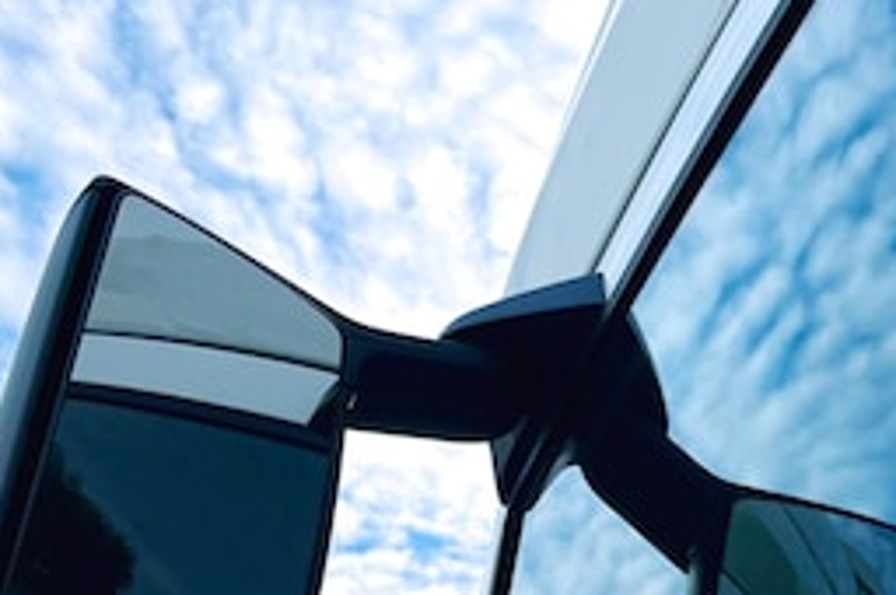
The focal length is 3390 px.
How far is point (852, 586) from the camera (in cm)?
200.6
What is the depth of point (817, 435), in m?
2.122
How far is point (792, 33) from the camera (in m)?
2.322
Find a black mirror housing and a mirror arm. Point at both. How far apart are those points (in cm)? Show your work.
Black mirror housing: at (152, 505), depth ≈ 201.6 cm
Mirror arm: at (470, 369), depth ≈ 253.2 cm
Gap in the image plane ≈ 19.8 cm
Depth gap = 253.2 - 201.6 = 51.6 cm
Total distance = √(gap in the image plane² + depth gap²) = √(19.8² + 51.6²) = 55.3 cm
